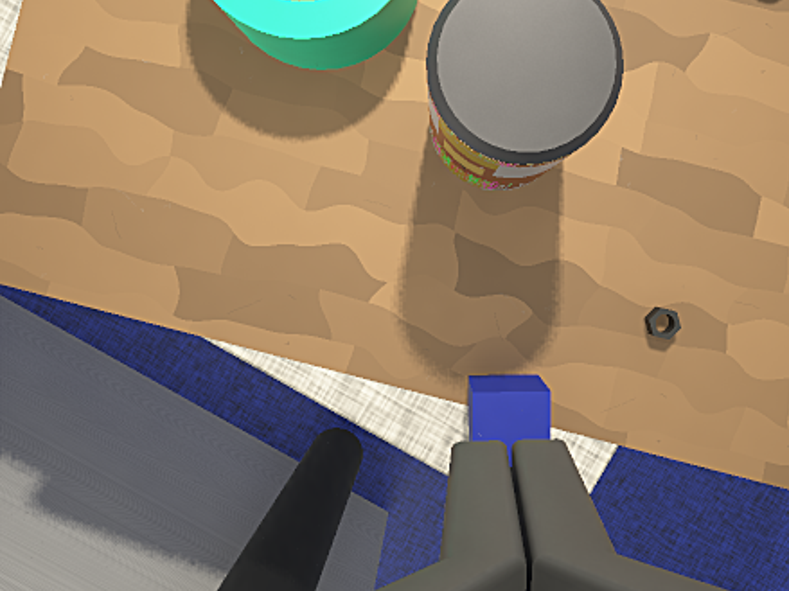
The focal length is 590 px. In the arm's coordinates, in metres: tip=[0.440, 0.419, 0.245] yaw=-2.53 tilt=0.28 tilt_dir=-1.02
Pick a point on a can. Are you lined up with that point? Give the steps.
Can: pixel (520, 74)
Where the gripper would land: (461, 328)
Offset right in the picture ≈ 0.020 m
Offset up in the picture ≈ 0.108 m
Picture right, in the arm's axes = (cos(yaw), sin(yaw)) = (cos(-2.53), sin(-2.53)) = (-0.819, -0.574)
Picture up, in the arm's axes = (-sin(yaw), cos(yaw)) = (0.574, -0.819)
Move = offset right · picture right + offset up · picture up = 0.020 · (-0.819, -0.574) + 0.108 · (0.574, -0.819) = (0.046, -0.100) m
Goal = tip + move = (0.440, 0.419) + (0.046, -0.100) = (0.486, 0.319) m
Distance to move = √(0.046² + (-0.100)²) = 0.110 m
Lined up (within 0.02 m)? 0.110 ≥ 0.02, so no
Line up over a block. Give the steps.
Block: pixel (509, 408)
Where the gripper would land: (461, 328)
Offset right in the picture ≈ 0.022 m
Offset up in the picture ≈ -0.035 m
Picture right, in the arm's axes = (cos(yaw), sin(yaw)) = (cos(-2.53), sin(-2.53)) = (-0.819, -0.574)
Picture up, in the arm's axes = (-sin(yaw), cos(yaw)) = (0.574, -0.819)
Move = offset right · picture right + offset up · picture up = 0.022 · (-0.819, -0.574) + (-0.035) · (0.574, -0.819) = (-0.038, 0.016) m
Goal = tip + move = (0.440, 0.419) + (-0.038, 0.016) = (0.402, 0.435) m
Distance to move = √((-0.038)² + 0.016²) = 0.041 m
Lined up to begin with (within 0.02 m)? 0.041 ≥ 0.02, so no
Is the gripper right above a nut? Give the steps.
Nut: pixel (669, 329)
Where the gripper would land: (461, 328)
Offset right in the picture ≈ 0.116 m
Offset up in the picture ≈ -0.003 m
Picture right, in the arm's axes = (cos(yaw), sin(yaw)) = (cos(-2.53), sin(-2.53)) = (-0.819, -0.574)
Picture up, in the arm's axes = (-sin(yaw), cos(yaw)) = (0.574, -0.819)
Move = offset right · picture right + offset up · picture up = 0.116 · (-0.819, -0.574) + (-0.003) · (0.574, -0.819) = (-0.097, -0.064) m
Goal = tip + move = (0.440, 0.419) + (-0.097, -0.064) = (0.343, 0.355) m
Distance to move = √((-0.097)² + (-0.064)²) = 0.116 m
Lined up (within 0.02 m)? 0.116 ≥ 0.02, so no
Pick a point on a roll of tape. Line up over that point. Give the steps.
Roll of tape: pixel (313, 24)
Where the gripper would land: (461, 328)
Offset right in the picture ≈ -0.067 m
Offset up in the picture ≈ 0.150 m
Picture right, in the arm's axes = (cos(yaw), sin(yaw)) = (cos(-2.53), sin(-2.53)) = (-0.819, -0.574)
Picture up, in the arm's axes = (-sin(yaw), cos(yaw)) = (0.574, -0.819)
Move = offset right · picture right + offset up · picture up = -0.067 · (-0.819, -0.574) + 0.150 · (0.574, -0.819) = (0.141, -0.084) m
Goal = tip + move = (0.440, 0.419) + (0.141, -0.084) = (0.581, 0.335) m
Distance to move = √(0.141² + (-0.084)²) = 0.164 m
Lined up to begin with (within 0.02 m)? 0.164 ≥ 0.02, so no
